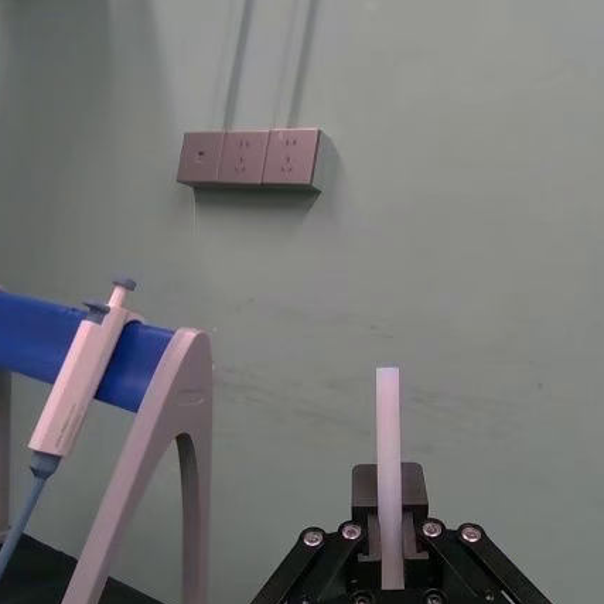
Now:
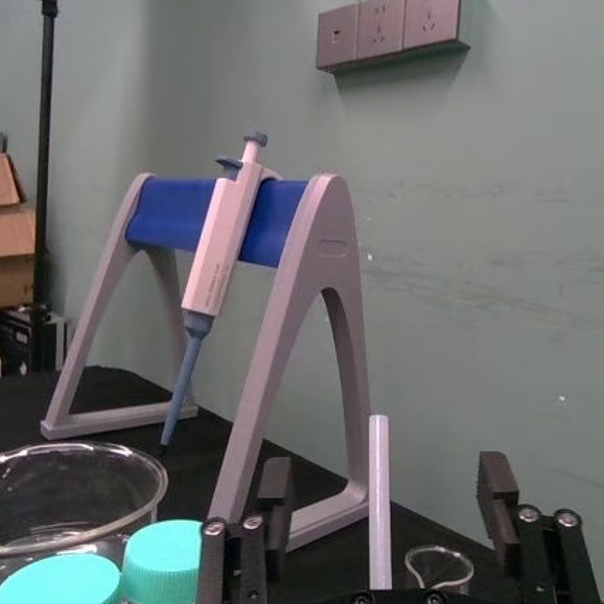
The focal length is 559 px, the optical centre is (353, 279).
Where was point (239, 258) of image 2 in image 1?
[95, 396]
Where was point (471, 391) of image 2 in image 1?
[300, 505]
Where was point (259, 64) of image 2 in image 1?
[117, 162]
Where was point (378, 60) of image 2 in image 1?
[237, 186]
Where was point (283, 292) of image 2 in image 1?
[140, 440]
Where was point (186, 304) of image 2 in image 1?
[33, 445]
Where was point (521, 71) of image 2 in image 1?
[362, 221]
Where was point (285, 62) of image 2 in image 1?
[144, 166]
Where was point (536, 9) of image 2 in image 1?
[378, 172]
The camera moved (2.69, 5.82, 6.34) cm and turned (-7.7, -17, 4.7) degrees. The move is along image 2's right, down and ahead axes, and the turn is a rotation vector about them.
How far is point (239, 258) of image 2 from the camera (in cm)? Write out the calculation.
In image 1: (95, 396)
Lens distortion: small
With the camera's turn undone = (95, 396) rotated by (7.7, 17, -4.7) degrees = (286, 325)
Disparity in y = 325 − 258 = 67 px
Pixels from centre = 325 − 279 = 46 px
Depth = (focal length × move down − pixels from centre × move ahead) / disparity = (559 × 5.82 − 46 × 6.34) / 67 = (3253.38 − 291.64) / 67 = 2961.74 / 67 = 44.2 cm
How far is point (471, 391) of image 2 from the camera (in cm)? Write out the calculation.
In image 1: (300, 505)
Lens distortion: small
With the camera's turn undone = (300, 505) rotated by (7.7, 17, -4.7) degrees = (482, 422)
Disparity in y = 422 − 391 = 31 px
Pixels from centre = 422 − 279 = 143 px
Depth = (focal length × move down − pixels from centre × move ahead) / disparity = (559 × 5.82 − 143 × 6.34) / 31 = (3253.38 − 906.62) / 31 = 2346.76 / 31 = 75.7 cm
